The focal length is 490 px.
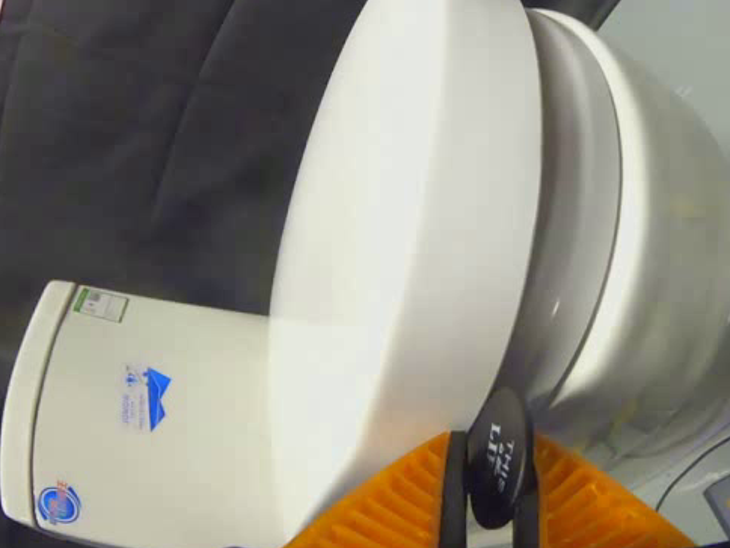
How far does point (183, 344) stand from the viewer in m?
0.56

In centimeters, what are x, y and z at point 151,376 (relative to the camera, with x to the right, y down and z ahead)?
(-24.9, 13.6, 50.3)

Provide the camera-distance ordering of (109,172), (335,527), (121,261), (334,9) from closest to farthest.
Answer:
(335,527) < (334,9) < (109,172) < (121,261)

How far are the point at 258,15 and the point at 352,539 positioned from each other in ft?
2.88

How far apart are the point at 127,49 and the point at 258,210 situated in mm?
481

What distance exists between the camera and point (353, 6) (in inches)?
29.71

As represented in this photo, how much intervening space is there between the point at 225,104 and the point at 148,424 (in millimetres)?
655

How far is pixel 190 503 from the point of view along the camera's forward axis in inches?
15.41

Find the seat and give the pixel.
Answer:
(573, 203)

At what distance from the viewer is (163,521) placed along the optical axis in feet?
1.20

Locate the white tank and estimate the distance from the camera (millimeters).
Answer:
[147, 414], 461 millimeters

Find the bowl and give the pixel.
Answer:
(674, 263)

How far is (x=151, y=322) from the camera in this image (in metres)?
0.57

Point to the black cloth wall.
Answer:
(190,52)

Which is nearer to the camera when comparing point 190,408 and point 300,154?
point 190,408

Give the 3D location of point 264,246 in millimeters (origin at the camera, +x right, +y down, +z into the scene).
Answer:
(-231, -66, 1093)

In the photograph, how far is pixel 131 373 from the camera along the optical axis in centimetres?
49.7

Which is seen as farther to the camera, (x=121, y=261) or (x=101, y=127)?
(x=121, y=261)

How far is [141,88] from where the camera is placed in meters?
0.77

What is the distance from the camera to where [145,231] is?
0.98 meters

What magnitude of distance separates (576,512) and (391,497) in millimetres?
45
